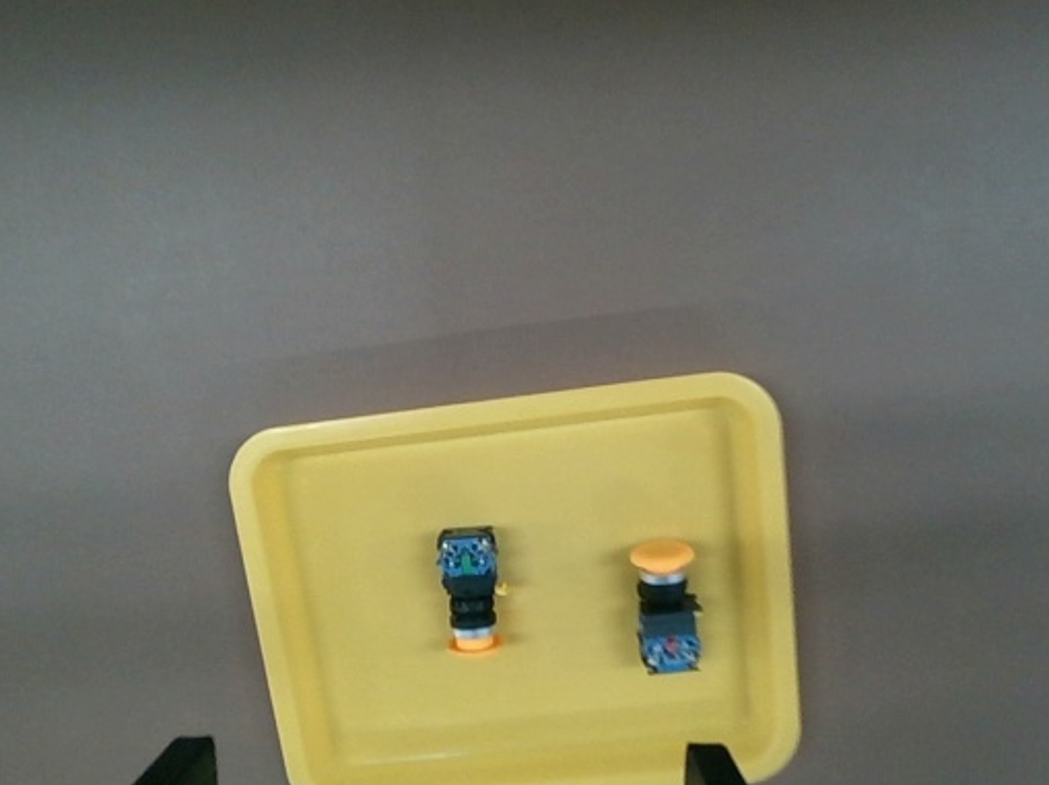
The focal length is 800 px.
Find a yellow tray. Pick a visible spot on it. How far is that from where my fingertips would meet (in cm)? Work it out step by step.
Where the fingertips would meet: pixel (459, 763), depth ≈ 16.4 cm
Yellow tray: pixel (394, 722), depth ≈ 54.7 cm
Ahead = object depth - fingertip depth = 54.7 - 16.4 = 38.3 cm
Right of the fingertips ≈ -7.0 cm
Down from the fingertips ≈ 11.1 cm
Total distance = sqrt(ahead^2 + right^2 + down^2) = sqrt(38.3^2 + (-7.0)^2 + 11.1^2) = 40.5 cm
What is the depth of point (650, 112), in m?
0.466
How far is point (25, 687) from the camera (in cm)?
55.4
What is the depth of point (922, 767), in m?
0.532
